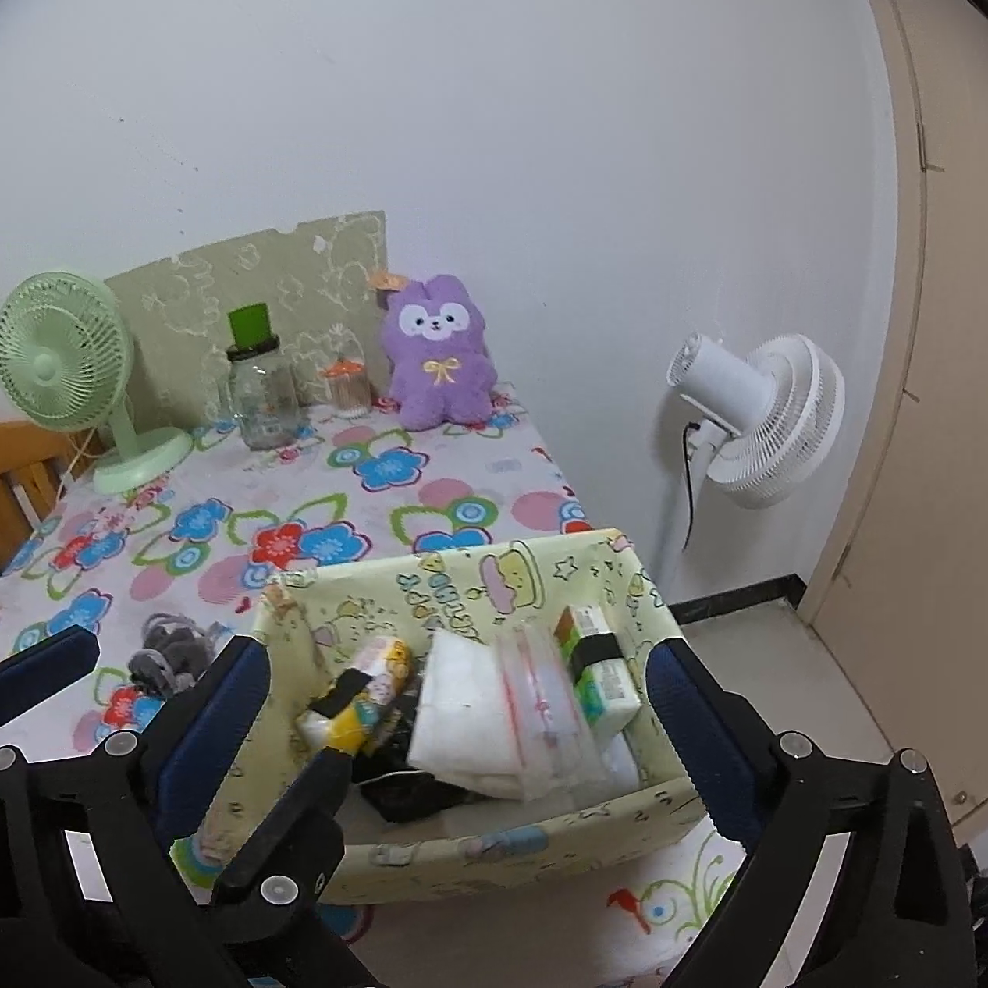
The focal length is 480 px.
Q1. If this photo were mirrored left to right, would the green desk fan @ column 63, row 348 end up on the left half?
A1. no

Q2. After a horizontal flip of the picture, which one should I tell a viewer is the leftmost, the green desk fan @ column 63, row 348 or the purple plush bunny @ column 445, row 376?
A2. the purple plush bunny

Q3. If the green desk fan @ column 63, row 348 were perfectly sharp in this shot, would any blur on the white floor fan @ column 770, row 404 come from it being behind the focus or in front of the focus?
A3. behind the focus

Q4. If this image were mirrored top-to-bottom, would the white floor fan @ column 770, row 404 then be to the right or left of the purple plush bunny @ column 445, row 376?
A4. right

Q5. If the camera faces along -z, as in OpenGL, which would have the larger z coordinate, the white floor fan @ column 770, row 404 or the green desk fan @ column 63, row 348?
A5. the green desk fan

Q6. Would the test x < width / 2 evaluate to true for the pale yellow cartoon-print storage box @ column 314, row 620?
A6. yes

